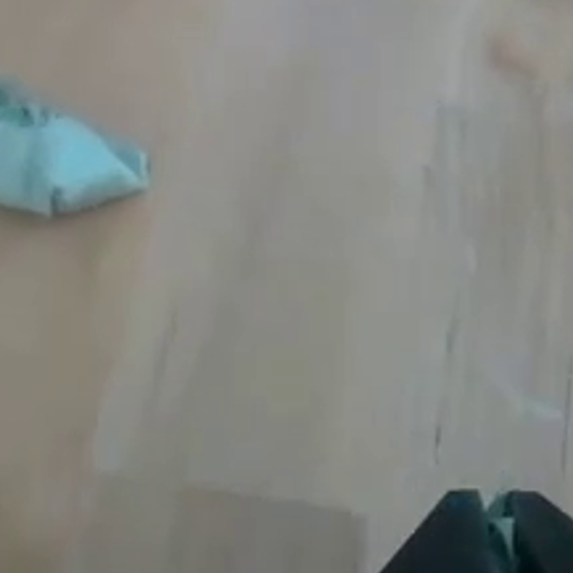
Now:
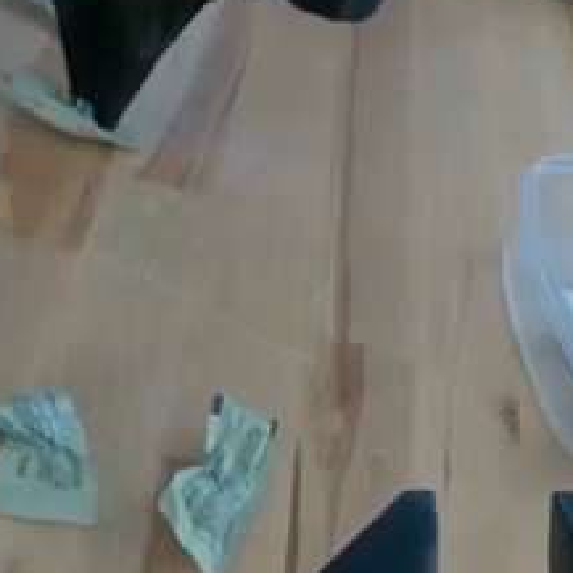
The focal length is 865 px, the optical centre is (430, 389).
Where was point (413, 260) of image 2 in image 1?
out of view
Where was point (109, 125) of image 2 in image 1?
out of view
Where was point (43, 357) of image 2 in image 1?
out of view
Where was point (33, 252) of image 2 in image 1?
out of view
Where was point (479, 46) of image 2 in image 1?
out of view
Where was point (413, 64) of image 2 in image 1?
out of view
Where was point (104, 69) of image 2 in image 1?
out of view
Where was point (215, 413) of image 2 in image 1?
out of view
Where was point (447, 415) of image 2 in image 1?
out of view
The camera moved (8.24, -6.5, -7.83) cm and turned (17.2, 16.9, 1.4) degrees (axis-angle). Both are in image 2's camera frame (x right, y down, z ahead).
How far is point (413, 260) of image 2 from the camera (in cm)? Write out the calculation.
Match in image 1: out of view, so can't triangulate
Depth: about 37.7 cm
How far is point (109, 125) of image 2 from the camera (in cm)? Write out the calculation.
Match in image 1: out of view, so can't triangulate
Depth: about 35.3 cm
